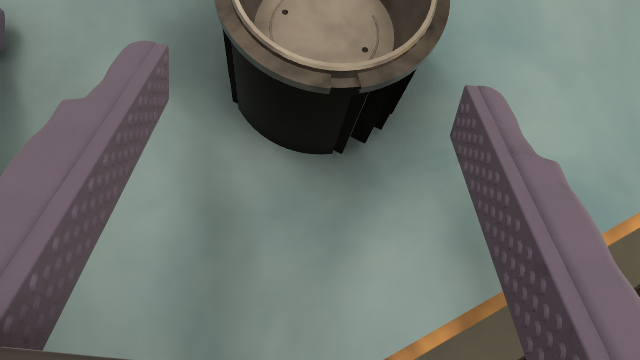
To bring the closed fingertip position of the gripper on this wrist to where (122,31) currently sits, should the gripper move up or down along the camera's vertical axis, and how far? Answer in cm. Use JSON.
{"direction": "up", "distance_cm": 3.3}

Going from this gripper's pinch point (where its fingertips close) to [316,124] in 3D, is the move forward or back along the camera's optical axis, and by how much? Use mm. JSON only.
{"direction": "forward", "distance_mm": 30}

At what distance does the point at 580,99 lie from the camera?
0.242m

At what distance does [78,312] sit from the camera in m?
0.193

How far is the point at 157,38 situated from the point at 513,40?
0.146 metres

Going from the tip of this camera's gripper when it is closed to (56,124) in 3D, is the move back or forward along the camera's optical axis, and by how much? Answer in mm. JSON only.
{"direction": "back", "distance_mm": 49}

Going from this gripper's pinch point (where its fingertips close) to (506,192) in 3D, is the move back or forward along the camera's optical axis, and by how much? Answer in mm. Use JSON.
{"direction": "back", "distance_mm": 42}

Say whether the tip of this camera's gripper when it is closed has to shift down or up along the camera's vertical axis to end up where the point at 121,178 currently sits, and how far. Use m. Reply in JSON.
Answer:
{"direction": "down", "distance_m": 0.024}

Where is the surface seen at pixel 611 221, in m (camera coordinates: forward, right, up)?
(0.224, 0.110, -0.016)

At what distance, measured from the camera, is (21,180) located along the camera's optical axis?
0.331 feet

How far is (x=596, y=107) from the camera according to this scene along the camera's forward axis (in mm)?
242

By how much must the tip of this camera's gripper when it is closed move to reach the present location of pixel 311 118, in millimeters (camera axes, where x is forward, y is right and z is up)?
(26, -1, -5)

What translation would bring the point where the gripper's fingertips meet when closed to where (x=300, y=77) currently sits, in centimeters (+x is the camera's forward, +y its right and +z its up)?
(0.3, -0.4, 0.5)

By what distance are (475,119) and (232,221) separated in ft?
0.316

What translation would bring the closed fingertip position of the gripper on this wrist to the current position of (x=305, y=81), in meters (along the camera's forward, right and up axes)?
(0.003, -0.003, 0.003)

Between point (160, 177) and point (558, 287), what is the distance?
0.495ft

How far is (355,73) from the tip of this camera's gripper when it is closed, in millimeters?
14

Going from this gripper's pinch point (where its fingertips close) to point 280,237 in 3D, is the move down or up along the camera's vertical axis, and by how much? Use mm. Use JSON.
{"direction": "down", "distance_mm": 45}

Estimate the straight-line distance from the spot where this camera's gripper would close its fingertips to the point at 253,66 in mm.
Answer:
25

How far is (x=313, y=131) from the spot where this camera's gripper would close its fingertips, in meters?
0.037
